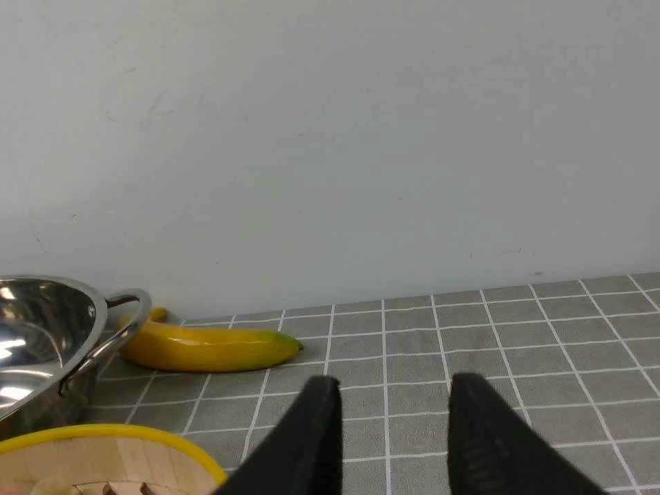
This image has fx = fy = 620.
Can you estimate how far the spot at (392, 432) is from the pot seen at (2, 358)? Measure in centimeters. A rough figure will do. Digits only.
36

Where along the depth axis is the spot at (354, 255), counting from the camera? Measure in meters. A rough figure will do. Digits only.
0.60

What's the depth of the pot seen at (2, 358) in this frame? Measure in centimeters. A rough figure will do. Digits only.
57

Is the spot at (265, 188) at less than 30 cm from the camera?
no

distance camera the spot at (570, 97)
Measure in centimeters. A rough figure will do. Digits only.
53

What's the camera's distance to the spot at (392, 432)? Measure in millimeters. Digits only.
414

